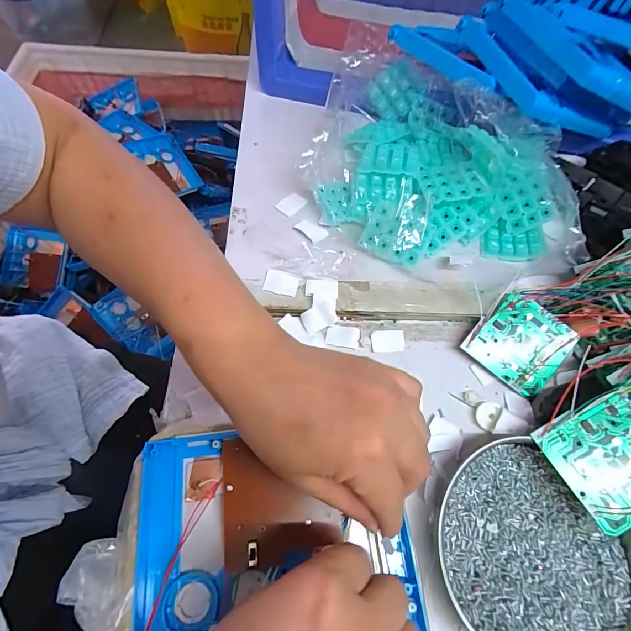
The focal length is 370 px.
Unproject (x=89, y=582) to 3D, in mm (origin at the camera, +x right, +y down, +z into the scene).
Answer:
(-135, 159, 219)

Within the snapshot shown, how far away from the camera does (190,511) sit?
0.238 m

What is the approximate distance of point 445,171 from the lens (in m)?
0.365

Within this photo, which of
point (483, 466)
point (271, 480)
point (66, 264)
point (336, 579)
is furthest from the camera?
point (66, 264)

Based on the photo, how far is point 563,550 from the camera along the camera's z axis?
256mm

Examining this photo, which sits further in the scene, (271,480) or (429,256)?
(429,256)

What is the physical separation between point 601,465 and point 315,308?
23.4cm

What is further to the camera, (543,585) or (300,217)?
(300,217)

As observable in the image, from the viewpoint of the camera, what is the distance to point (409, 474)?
0.199 meters

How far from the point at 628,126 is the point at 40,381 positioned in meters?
0.648

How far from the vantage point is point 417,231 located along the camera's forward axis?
1.129 feet

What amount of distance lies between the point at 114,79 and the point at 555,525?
1251mm

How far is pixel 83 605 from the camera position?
0.693 feet

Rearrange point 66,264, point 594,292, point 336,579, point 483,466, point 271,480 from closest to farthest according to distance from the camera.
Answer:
point 336,579 → point 271,480 → point 483,466 → point 594,292 → point 66,264

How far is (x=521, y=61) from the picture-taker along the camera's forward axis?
1.229ft

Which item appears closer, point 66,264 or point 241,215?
point 241,215

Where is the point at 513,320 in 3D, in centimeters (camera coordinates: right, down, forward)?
(17.1, 0.4, 31.7)

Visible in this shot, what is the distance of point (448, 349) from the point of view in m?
0.326

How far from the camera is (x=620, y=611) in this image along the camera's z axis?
0.236 meters

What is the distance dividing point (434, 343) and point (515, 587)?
179 millimetres

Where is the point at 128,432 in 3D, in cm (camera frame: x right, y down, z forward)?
(-16.7, 10.4, 32.8)

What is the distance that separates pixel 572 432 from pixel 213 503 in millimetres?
252

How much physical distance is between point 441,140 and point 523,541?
14.67 inches
